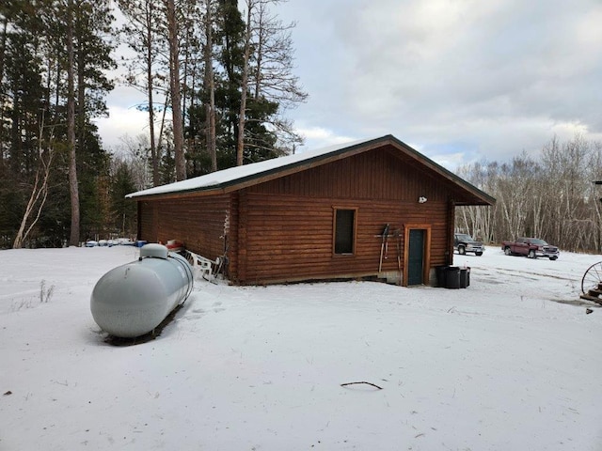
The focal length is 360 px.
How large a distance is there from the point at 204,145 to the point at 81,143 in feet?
24.1

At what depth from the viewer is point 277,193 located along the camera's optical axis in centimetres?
955

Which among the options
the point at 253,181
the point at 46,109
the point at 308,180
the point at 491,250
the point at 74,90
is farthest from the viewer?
the point at 491,250

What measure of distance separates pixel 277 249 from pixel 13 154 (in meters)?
22.2

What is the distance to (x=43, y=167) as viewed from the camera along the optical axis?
19.0 metres

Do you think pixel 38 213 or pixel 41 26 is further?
pixel 38 213

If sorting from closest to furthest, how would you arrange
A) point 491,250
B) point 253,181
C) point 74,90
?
point 253,181 → point 74,90 → point 491,250

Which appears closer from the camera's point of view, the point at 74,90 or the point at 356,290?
the point at 356,290

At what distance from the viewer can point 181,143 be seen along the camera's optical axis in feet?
62.4

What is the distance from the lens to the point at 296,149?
2483 centimetres

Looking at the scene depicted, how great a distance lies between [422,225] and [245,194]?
6481mm

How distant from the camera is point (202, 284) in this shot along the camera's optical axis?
8906mm

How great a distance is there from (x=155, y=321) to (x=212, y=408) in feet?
6.99

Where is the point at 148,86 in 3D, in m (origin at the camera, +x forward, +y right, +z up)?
(22.81, -9.72, 8.82)

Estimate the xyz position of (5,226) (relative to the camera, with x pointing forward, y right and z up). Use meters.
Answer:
(18.31, -15.10, -0.07)

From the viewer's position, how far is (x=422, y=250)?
1259 cm

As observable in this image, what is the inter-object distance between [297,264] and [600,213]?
36004 millimetres

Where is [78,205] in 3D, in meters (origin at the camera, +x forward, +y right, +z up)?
(18.72, -11.61, 1.06)

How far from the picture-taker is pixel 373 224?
37.0ft

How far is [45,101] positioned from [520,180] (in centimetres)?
4422

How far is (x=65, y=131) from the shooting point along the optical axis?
21703 mm

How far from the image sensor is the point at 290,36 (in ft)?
67.2

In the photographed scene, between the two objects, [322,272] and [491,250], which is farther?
[491,250]
